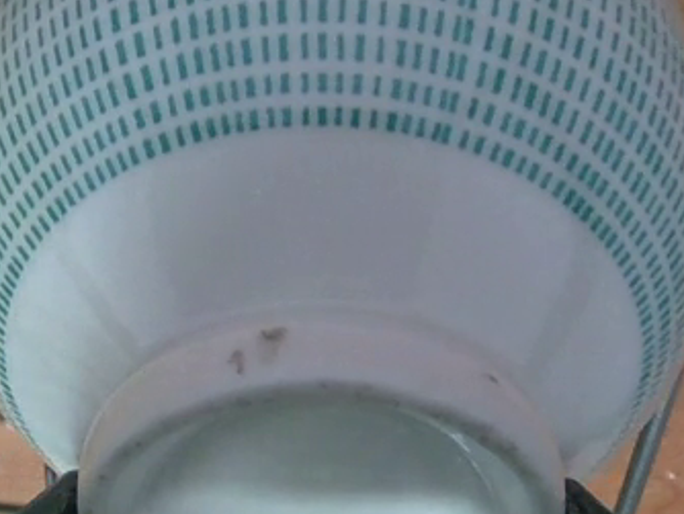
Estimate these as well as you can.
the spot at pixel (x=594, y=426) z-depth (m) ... 0.093
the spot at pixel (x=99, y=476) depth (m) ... 0.075
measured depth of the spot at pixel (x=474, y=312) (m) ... 0.075
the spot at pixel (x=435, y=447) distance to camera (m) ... 0.078
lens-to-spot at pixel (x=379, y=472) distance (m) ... 0.081
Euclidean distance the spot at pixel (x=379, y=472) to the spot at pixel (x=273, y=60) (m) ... 0.041
